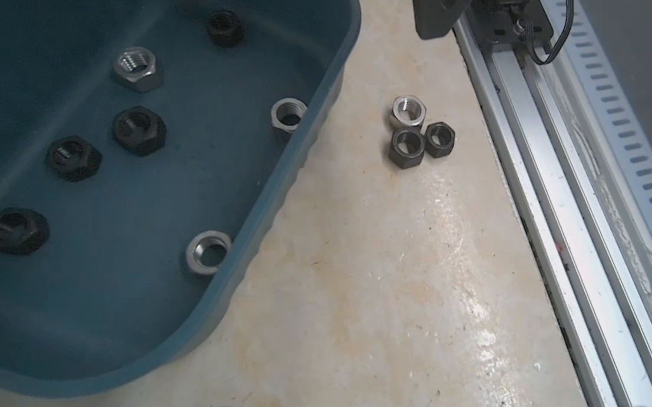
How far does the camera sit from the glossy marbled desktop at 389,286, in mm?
Its depth is about 238 mm.

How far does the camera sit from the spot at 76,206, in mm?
Its depth is about 257 mm.

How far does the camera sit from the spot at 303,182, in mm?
Its depth is about 262 mm.

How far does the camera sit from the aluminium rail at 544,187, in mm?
Its depth is about 258 mm.

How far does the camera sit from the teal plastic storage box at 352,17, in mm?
Its depth is about 227 mm.

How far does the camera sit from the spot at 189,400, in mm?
Its depth is about 221 mm.

